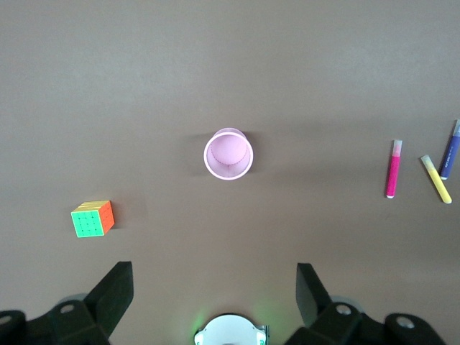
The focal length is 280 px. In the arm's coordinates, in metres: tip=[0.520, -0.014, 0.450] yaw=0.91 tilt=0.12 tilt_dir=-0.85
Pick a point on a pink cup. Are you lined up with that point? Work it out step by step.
Pink cup: at (228, 154)
Going straight down, the gripper lands at: (231, 162)
Gap right in the image: about -0.006 m
Gap up in the image: about 0.016 m
Image right, in the arm's axes = (cos(yaw), sin(yaw)) = (cos(0.91), sin(0.91)) = (0.614, 0.790)
Image up, in the arm's axes = (-sin(yaw), cos(yaw)) = (-0.790, 0.614)
Move = gap right * image right + gap up * image up = -0.006 * (0.614, 0.790) + 0.016 * (-0.790, 0.614) = (-0.016, 0.005) m
New position = tip + move = (0.520, -0.014) + (-0.016, 0.005) = (0.504, -0.009) m
Distance to move = sqrt((-0.016)^2 + 0.005^2) = 0.017 m
Lined up (within 0.02 m)? 0.017 < 0.02, so yes
